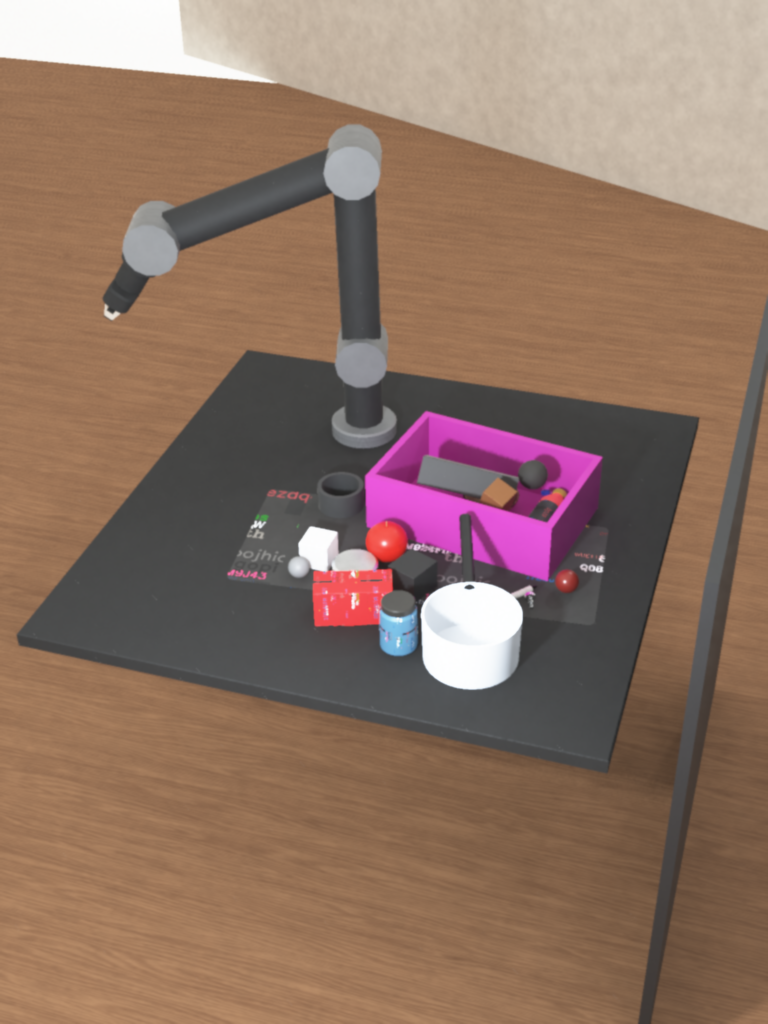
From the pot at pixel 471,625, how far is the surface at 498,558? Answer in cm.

Approximately 18 centimetres

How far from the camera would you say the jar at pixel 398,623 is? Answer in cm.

Approximately 237 centimetres

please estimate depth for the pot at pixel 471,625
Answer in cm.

Approximately 248 centimetres

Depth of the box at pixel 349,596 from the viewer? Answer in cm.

Approximately 245 centimetres

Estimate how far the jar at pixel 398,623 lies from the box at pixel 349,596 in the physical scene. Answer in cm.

Approximately 12 centimetres

